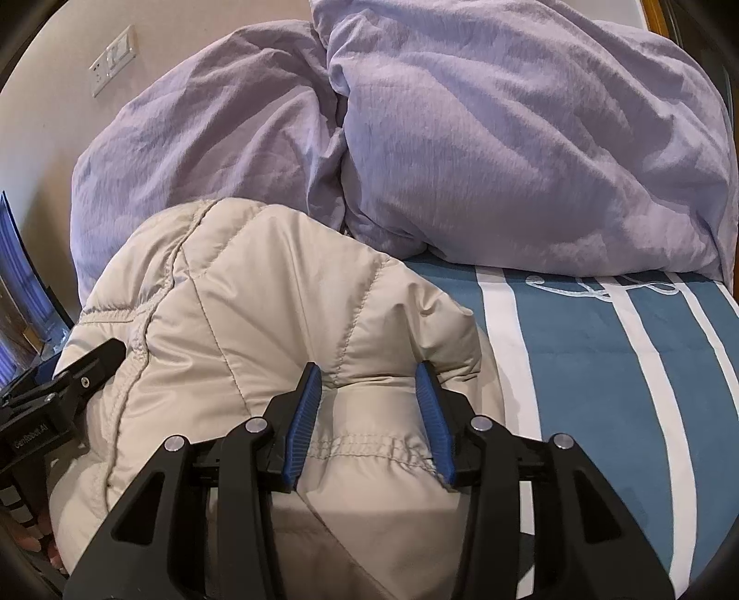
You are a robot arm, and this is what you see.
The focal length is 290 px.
Looking through the camera, the surface at (165, 225) is about 148 millimeters away.
A straight line from the surface at (275, 415) to the surface at (571, 317) would be 232 millimeters long.
Measured from the camera, the farther of the surface at (139, 299) and the surface at (571, 317) is the surface at (571, 317).
Looking through the camera, the surface at (251, 244) is about 131 millimeters away.
From where the picture was taken, the surface at (418, 258) is about 291 millimeters away.
The surface at (275, 415) appears at a camera distance of 82 millimeters.
The z-distance from the camera to the surface at (215, 237) is 137 millimeters.
